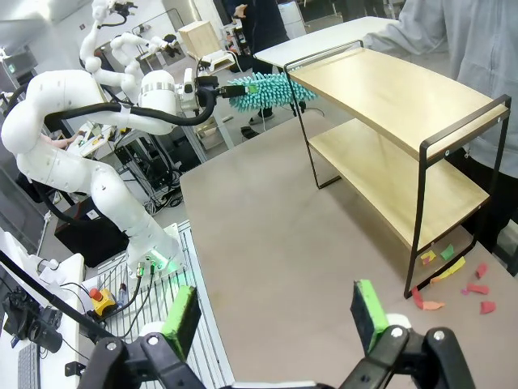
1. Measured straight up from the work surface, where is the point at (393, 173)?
About 16.0 centimeters.
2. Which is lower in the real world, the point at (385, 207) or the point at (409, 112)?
The point at (385, 207).
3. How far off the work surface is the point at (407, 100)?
About 33.7 centimeters.
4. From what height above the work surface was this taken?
About 55.8 centimeters.
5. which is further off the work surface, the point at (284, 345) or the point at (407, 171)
The point at (407, 171).
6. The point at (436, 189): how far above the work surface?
About 16.0 centimeters.
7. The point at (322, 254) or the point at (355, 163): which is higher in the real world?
The point at (355, 163).
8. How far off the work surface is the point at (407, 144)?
About 33.6 centimeters.
